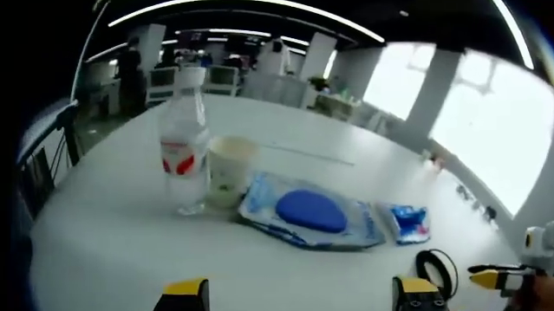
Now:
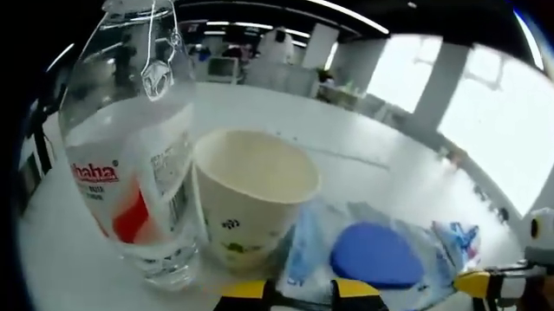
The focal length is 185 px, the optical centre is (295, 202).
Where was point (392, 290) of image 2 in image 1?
[317, 230]
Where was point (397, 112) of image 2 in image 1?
[390, 119]
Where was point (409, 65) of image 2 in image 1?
[403, 72]
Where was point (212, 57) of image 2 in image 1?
[214, 66]
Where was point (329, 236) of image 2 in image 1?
[277, 194]
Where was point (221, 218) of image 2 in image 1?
[218, 171]
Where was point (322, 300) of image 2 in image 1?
[265, 223]
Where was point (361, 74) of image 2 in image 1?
[358, 82]
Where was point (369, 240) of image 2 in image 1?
[305, 200]
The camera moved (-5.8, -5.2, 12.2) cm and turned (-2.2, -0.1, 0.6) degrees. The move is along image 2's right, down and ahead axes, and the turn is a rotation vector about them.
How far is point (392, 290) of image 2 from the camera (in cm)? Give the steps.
Match in image 1: (317, 230)
Lens distortion: too large to triangulate
Estimated depth ≈ 14.0 cm
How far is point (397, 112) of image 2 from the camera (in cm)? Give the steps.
Match in image 1: (390, 119)
Lens distortion: too large to triangulate
Estimated depth ≈ 225.2 cm
